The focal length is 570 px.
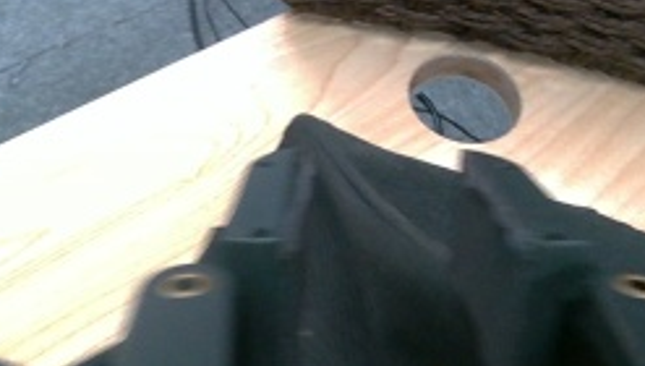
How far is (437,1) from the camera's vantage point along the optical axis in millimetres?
242

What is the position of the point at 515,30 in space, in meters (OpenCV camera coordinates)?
(0.084, -0.066, 0.243)

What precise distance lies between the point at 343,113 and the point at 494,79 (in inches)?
2.88

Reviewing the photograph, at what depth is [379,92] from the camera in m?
0.248

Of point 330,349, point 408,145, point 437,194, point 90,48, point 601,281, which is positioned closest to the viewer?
point 601,281

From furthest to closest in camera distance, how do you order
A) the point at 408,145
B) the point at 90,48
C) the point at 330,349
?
the point at 90,48, the point at 408,145, the point at 330,349

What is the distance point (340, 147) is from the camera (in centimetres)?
22.5

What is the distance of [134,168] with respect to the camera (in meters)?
0.228

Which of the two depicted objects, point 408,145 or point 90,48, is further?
point 90,48

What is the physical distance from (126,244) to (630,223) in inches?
7.62

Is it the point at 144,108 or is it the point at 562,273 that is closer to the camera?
the point at 562,273

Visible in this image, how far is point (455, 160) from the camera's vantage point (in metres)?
0.230

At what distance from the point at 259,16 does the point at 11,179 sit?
3.212 feet

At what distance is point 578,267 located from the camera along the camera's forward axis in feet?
0.255

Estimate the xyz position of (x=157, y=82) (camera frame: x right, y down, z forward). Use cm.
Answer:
(-7.1, -4.3, 24.9)

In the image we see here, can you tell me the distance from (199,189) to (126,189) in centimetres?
2.8

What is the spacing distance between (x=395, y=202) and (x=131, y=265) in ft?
0.326

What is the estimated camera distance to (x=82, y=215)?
217mm

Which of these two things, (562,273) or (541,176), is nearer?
(562,273)

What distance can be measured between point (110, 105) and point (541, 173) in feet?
0.594

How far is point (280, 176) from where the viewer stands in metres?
0.104

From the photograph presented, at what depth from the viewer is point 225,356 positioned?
6.3 cm

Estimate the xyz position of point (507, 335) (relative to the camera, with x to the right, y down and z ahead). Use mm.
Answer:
(28, 23, 83)
